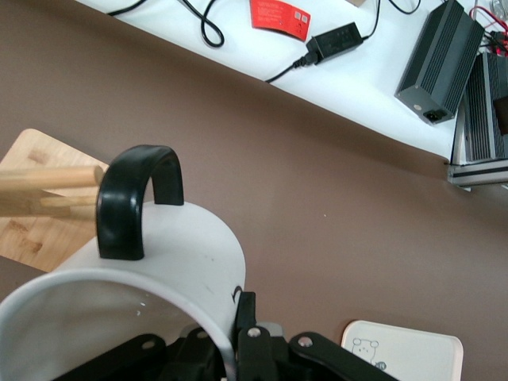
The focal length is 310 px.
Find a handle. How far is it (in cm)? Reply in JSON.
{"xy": [124, 182], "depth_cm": 10.1}
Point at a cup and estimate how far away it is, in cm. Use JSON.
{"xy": [159, 278], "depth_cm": 10.1}
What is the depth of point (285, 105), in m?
0.554
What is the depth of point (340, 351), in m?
0.105
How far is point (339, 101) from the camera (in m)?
0.607
